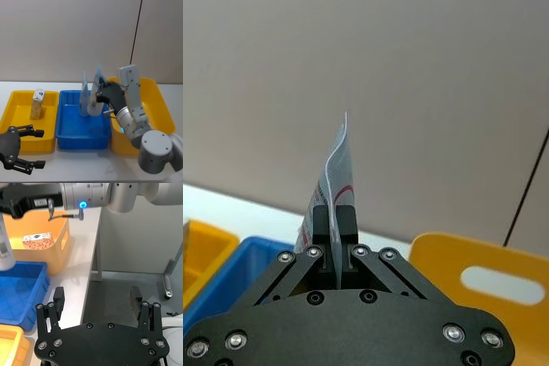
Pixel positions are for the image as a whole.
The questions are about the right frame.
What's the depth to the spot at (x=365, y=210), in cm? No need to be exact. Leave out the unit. 56
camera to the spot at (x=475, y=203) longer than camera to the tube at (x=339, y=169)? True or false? True
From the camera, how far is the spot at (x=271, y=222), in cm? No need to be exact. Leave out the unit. 55
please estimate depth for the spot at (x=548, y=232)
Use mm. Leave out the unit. 530
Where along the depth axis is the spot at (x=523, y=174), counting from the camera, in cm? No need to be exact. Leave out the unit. 50
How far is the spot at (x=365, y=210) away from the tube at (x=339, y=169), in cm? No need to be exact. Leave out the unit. 40
